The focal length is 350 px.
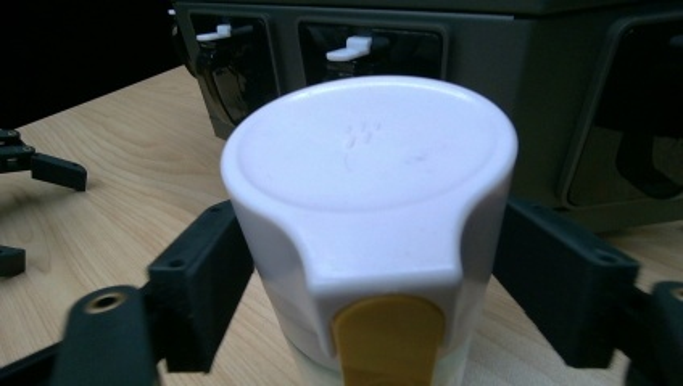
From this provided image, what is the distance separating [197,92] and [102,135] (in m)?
0.107

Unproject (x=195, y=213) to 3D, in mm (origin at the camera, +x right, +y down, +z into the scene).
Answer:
(-90, 13, 216)

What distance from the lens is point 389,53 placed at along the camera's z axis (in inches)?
5.14

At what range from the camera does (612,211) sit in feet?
0.464

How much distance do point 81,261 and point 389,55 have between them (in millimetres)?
195

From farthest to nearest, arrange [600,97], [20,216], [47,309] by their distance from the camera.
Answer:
1. [20,216]
2. [47,309]
3. [600,97]

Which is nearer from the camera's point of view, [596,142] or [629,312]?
[629,312]

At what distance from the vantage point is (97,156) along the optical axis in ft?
0.945

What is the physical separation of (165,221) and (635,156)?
23.2cm

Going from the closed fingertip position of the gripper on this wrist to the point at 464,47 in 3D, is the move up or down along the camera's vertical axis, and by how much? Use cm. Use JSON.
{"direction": "up", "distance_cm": 5.4}

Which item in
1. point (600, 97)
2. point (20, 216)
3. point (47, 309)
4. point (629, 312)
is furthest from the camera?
point (20, 216)

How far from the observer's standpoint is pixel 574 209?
0.137 m

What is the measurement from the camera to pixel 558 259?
6.8 cm

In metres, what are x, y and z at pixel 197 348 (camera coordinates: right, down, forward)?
(-0.026, 0.029, 0.064)

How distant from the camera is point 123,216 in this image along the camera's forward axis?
0.724 ft

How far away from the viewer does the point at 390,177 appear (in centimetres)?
6.4

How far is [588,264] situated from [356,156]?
0.151 ft

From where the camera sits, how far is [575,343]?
0.213 ft

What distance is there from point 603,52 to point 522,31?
0.094ft

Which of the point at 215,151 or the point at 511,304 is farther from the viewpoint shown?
the point at 215,151

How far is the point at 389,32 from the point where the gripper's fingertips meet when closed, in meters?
0.067

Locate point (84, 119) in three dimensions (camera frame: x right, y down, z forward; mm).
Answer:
(-263, -75, 356)

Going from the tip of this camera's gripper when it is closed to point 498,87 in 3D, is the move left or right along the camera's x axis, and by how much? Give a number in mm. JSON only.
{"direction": "right", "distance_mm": 41}

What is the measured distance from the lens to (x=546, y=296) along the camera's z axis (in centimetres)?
7.1

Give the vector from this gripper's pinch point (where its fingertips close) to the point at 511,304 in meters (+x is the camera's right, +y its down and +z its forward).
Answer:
(0.063, 0.041, 0.034)

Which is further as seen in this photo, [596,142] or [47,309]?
[47,309]

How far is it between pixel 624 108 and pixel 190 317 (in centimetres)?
13.9
